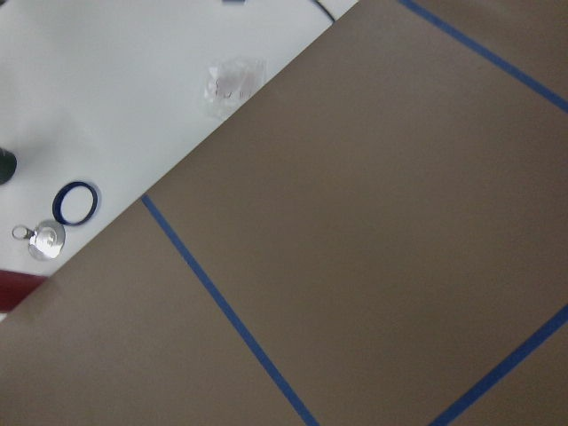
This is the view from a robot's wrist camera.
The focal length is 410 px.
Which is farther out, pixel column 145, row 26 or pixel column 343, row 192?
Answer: Farther: pixel column 145, row 26
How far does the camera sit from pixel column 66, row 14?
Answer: It's 748 mm away.
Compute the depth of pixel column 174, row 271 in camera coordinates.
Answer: Roughly 474 mm.
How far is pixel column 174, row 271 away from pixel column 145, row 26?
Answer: Straight line: 451 mm.
